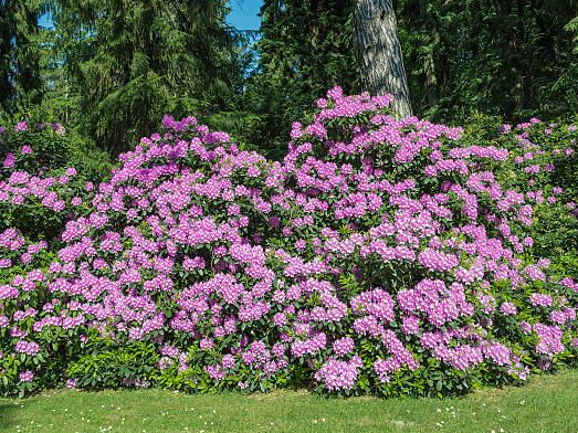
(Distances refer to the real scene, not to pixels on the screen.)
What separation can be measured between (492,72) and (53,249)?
12.4 metres

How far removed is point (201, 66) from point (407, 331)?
24.6 feet

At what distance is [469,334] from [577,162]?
3.97 metres

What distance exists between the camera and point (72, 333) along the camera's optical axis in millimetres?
4158

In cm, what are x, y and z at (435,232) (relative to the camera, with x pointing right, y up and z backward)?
(157, -17, -444)

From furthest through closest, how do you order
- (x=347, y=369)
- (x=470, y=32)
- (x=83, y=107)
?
(x=470, y=32), (x=83, y=107), (x=347, y=369)

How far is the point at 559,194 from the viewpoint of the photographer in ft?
19.4

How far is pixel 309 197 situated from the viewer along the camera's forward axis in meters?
4.75

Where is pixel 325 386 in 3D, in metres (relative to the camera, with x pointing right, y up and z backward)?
(0.32, -1.48, -3.60)

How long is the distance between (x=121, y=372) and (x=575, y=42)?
9814 millimetres

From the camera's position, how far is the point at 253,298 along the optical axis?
3923 millimetres

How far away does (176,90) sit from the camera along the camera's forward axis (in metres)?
8.92

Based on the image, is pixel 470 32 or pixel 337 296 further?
pixel 470 32

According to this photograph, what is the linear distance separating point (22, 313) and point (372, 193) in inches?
152

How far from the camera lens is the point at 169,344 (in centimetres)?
423

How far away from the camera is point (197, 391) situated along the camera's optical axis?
3954mm

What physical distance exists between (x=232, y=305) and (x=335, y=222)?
58.5 inches

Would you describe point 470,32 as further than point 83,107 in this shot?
Yes

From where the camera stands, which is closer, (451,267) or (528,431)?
(528,431)

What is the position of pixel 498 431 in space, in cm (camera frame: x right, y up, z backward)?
(142, -145, -282)

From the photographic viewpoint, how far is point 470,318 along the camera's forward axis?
12.1 ft

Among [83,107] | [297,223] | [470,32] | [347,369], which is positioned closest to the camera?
[347,369]

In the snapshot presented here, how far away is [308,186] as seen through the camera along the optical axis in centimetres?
466
